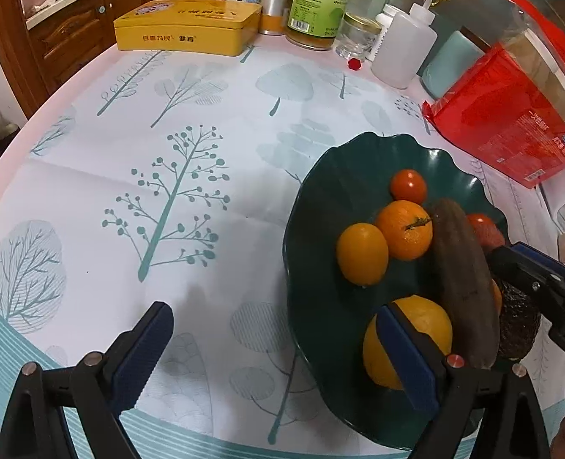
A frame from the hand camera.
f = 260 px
9 cm — is the tablecloth @ (172, 124) closer than that to the camera?
A) No B) Yes
Answer: A
Work out which of the spot at pixel (181, 322) and the big orange @ (429, 318) is closer to the camera.
A) the big orange @ (429, 318) B) the spot at pixel (181, 322)
Answer: A
Distance of the spot at pixel (330, 372) from the lens?
A) 11.2 cm B) 50.2 cm C) 30.4 cm D) 18.4 cm
Answer: A
Find the depth of the spot at pixel (202, 116).
A) 19.7 cm B) 4.3 cm C) 9.2 cm
Answer: A
Where along the depth axis is the spot at pixel (239, 329), counting from the camera?
A) 8.8 cm B) 13.4 cm
Answer: B
How far off is the spot at pixel (331, 98) from whoever took this picture?
A) 50.9 cm B) 106.8 cm C) 11.6 cm D) 24.2 cm
Answer: D
Compute the norm of the vector from the tablecloth @ (172, 124) to the big orange @ (429, 318).
A) 4.9 cm B) 2.3 cm C) 10.4 cm D) 22.0 cm
Answer: D
Camera distance of the spot at pixel (301, 210)?
A) 31.2 cm B) 67.6 cm C) 14.4 cm
Answer: C
